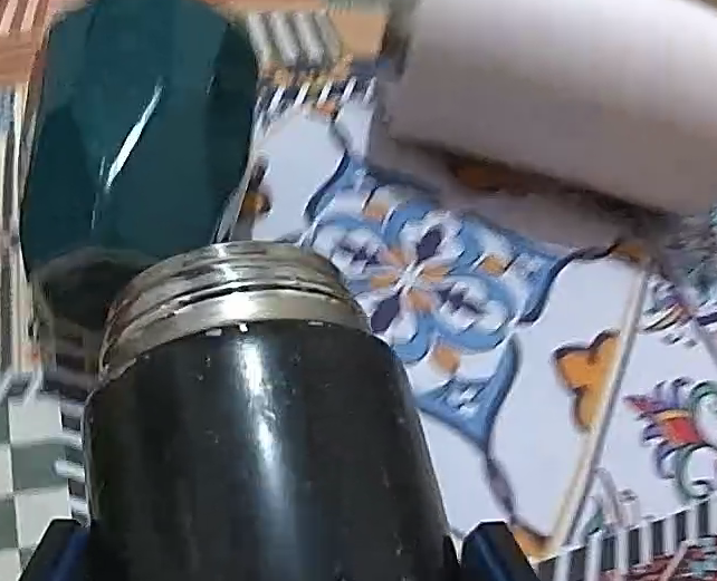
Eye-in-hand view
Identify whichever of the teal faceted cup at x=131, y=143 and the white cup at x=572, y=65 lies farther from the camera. the white cup
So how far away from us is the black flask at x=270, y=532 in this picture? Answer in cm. roughly 9.2 cm
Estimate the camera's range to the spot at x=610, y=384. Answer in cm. roughly 20.6 cm
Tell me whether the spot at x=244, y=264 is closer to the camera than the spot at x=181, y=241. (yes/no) yes
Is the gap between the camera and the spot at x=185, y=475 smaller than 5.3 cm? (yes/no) no
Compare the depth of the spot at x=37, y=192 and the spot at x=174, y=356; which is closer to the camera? the spot at x=174, y=356
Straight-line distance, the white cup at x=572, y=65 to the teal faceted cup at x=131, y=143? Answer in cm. roughly 13.8 cm
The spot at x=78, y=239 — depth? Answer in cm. roughly 14.9 cm
